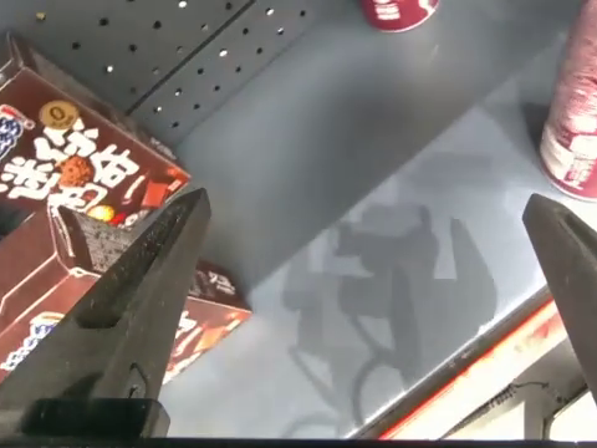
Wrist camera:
Between the surface at (309,112) and the surface at (204,276), the one lying at greater depth is the surface at (309,112).
The surface at (501,31) sits 293 mm from the camera.
From the viewpoint of this photo, the surface at (274,296) is 294 mm away.
The surface at (265,235) lies at roughly 312 mm from the camera.
The actual distance between the surface at (265,235) and the surface at (204,276) is close to 63 mm.
Of the surface at (332,340) and the surface at (161,52), nearest the camera position is the surface at (332,340).
The surface at (274,296) lies at a distance from the surface at (501,31) of about 261 mm.
The Euclidean distance from the surface at (332,340) to the surface at (161,52) measures 243 mm.
